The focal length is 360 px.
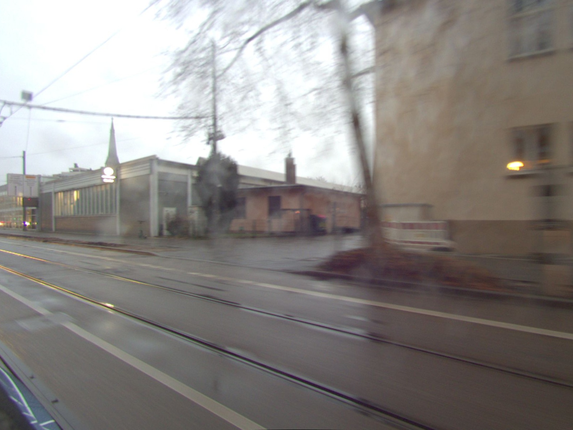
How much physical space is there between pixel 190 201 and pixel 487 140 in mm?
22870

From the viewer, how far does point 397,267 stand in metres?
7.95

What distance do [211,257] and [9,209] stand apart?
60.4 m

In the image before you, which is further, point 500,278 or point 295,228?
point 295,228

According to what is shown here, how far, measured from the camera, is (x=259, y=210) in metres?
26.2

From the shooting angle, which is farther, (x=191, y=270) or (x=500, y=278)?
(x=191, y=270)

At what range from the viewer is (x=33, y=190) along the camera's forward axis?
44.9 meters

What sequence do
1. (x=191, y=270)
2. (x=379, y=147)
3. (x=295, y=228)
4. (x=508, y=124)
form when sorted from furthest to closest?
(x=295, y=228) → (x=379, y=147) → (x=508, y=124) → (x=191, y=270)

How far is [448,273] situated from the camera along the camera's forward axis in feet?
23.7

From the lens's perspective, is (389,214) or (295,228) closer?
(389,214)

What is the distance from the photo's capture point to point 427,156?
20103 mm

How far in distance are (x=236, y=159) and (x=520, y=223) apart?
1719 centimetres

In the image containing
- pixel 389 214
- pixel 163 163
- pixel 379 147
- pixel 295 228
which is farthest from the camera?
pixel 163 163

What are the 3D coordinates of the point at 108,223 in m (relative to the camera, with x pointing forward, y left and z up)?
(32.12, 15.62, -0.74)

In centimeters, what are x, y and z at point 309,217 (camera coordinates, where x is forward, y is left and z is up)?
(2417, -158, -16)

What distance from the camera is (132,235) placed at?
29.0m

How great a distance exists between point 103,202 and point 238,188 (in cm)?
1577

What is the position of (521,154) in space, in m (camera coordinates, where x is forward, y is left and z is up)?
(11.51, -7.78, 1.95)

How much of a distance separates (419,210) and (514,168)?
15.8ft

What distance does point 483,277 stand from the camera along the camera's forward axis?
22.6ft

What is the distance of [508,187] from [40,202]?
5202cm

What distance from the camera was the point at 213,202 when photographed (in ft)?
74.0

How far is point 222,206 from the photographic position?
23.3m
